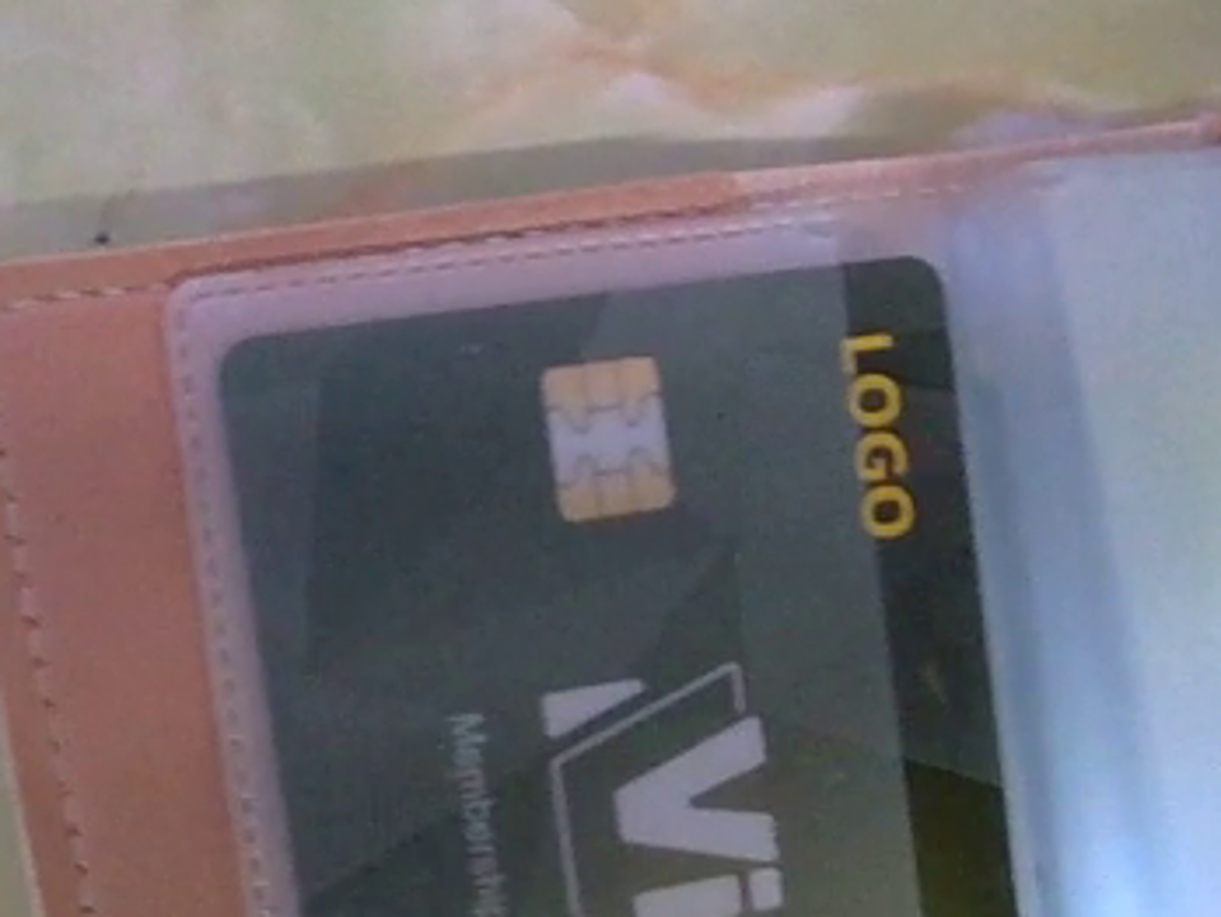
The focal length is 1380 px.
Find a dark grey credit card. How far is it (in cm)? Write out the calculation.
Pixel: (617, 586)
Edges: (299, 891), (1001, 808)
Size in the image = √((1001 − 299)² + (891 − 808)²) = 707 px
True size ≈ 5.4 cm
Depth = focal length × true size ÷ size in the image = 1380 × 5.4 ÷ 707 = 10.5 cm
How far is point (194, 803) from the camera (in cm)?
9.9
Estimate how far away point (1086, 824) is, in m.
0.110
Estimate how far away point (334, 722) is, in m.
0.098
